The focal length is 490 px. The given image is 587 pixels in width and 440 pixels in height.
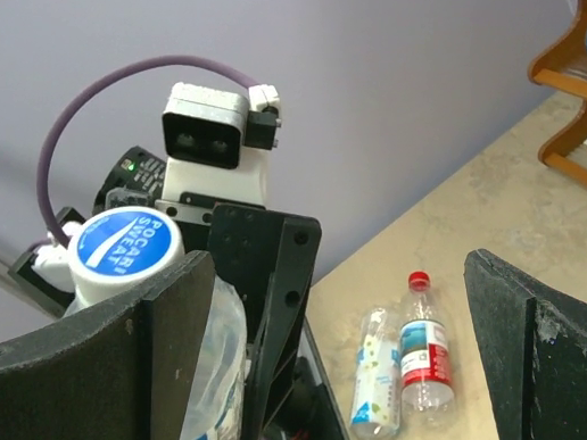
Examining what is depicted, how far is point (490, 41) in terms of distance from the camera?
0.830 m

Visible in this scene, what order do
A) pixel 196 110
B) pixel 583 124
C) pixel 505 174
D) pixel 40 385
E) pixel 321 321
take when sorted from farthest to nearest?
pixel 321 321, pixel 505 174, pixel 583 124, pixel 196 110, pixel 40 385

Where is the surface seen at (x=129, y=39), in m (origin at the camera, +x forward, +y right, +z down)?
(0.730, -0.237, -0.263)

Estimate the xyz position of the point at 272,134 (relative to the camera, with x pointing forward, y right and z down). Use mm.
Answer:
(267, -11, -46)

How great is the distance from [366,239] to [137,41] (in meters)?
0.535

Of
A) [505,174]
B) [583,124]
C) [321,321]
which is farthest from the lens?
[321,321]

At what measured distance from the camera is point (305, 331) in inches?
34.52

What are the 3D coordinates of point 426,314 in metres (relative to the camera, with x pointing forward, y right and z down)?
(0.685, 0.189, 0.134)

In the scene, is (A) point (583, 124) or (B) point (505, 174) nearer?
(A) point (583, 124)

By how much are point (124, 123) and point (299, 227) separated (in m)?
0.602

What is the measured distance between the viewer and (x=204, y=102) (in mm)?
257

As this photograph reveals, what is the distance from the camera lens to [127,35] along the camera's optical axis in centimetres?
72.7

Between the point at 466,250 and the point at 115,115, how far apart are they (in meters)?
0.584

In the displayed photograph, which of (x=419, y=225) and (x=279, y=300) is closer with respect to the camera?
(x=279, y=300)

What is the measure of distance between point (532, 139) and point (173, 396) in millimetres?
846

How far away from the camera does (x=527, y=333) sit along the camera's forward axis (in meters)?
0.096

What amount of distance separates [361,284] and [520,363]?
2.535 feet

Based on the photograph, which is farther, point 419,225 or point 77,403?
point 419,225

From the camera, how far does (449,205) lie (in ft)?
2.780

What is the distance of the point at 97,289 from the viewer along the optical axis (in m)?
0.129

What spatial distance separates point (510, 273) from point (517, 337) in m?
0.017

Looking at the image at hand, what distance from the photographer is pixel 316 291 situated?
937 mm

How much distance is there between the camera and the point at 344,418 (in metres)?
0.702
